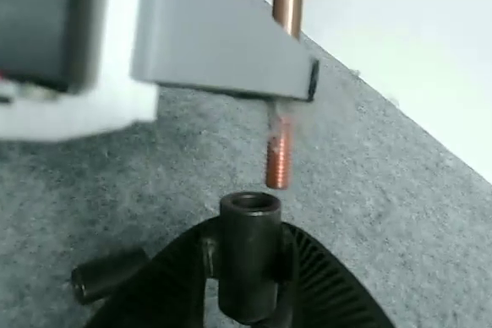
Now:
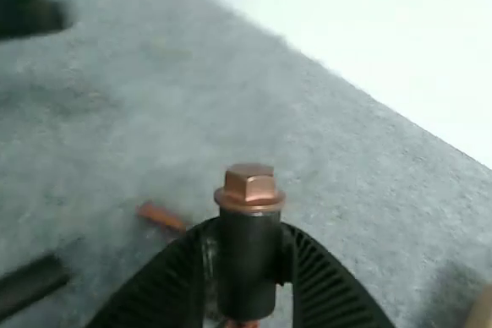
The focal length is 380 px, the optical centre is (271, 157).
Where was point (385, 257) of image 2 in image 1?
[448, 317]
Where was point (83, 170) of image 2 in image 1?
[172, 173]
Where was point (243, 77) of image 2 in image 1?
[321, 107]
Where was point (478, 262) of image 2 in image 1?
out of view
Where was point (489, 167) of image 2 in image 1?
out of view
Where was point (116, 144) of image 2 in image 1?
[202, 154]
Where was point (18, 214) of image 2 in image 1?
[113, 205]
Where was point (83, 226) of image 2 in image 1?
[167, 227]
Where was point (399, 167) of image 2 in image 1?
[468, 224]
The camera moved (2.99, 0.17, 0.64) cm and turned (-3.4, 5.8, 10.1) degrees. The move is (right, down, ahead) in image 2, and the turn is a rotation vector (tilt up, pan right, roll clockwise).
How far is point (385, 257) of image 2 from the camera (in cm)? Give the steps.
Match in image 1: (448, 317)
Lens distortion: small
With the camera's turn undone = (448, 317) rotated by (3.4, -5.8, -10.1) degrees = (422, 257)
Shift in x = 422 - 385 = 37 px
Pixels from centre = 422 - 271 = 151 px
Depth = (focal length · move right - pixels from centre · move ahead) / shift = (380 · 2.99 - 151 · 0.64) / 37 = (1136.2 - 96.64) / 37 = 1039.56 / 37 = 28.1 cm
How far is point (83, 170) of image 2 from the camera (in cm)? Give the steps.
Match in image 1: (172, 173)
Lens distortion: small
With the camera's turn undone = (172, 173) rotated by (3.4, -5.8, -10.1) degrees = (133, 172)
Shift in x = 133 - 83 = 50 px
Pixels from centre = 133 - 271 = -138 px
Depth = (focal length · move right - pixels from centre · move ahead) / shift = (380 · 2.99 - (-138) · 0.64) / 50 = (1136.2 - (-88.32)) / 50 = 1224.52 / 50 = 24.5 cm
